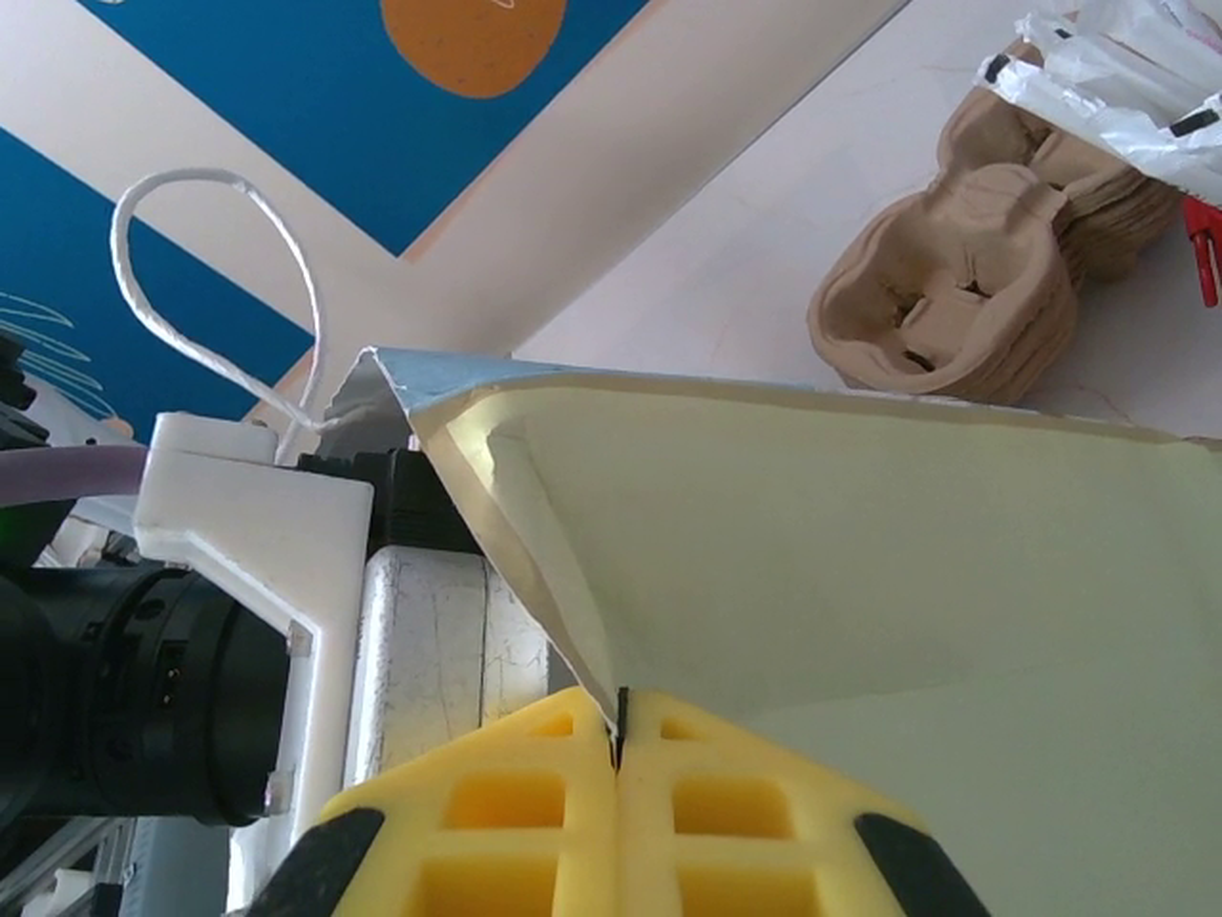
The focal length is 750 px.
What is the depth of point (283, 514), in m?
0.097
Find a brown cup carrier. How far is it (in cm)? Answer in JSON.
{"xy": [948, 300], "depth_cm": 39.4}
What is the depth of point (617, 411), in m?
0.119
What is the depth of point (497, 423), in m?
0.104
